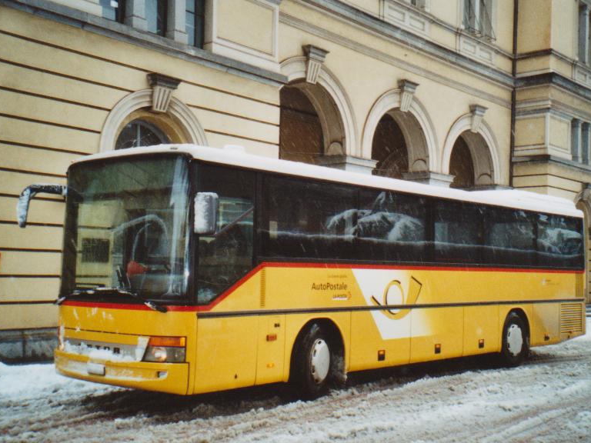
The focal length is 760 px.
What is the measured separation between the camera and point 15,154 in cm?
1164

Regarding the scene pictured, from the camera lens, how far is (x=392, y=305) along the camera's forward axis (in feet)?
35.4

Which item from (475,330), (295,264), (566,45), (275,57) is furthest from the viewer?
(566,45)

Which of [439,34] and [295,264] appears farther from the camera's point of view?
[439,34]

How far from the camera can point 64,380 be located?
10.3 meters

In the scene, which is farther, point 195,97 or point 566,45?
point 566,45

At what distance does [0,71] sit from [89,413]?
18.8ft

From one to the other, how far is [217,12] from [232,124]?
2156mm

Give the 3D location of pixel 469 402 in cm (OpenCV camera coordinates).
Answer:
(215, 224, 943)

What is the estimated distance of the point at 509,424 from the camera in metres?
8.18

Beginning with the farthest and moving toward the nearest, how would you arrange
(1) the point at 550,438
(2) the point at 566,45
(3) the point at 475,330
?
(2) the point at 566,45 → (3) the point at 475,330 → (1) the point at 550,438

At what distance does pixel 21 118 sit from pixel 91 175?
3.58 m

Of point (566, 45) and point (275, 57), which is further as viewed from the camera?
point (566, 45)

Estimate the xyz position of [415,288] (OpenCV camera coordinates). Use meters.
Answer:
(1.78, 0.99, 11.24)

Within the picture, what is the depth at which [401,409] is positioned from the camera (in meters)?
8.92

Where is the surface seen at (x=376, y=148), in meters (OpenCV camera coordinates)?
(2.77, -2.50, 25.97)

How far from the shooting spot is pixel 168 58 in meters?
13.9

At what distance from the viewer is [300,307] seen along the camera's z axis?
9.34m

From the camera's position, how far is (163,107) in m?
13.8

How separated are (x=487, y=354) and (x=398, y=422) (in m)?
7.10

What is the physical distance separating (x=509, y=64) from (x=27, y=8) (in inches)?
699

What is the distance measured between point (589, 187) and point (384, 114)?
1064 centimetres

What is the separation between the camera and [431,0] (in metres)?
21.3
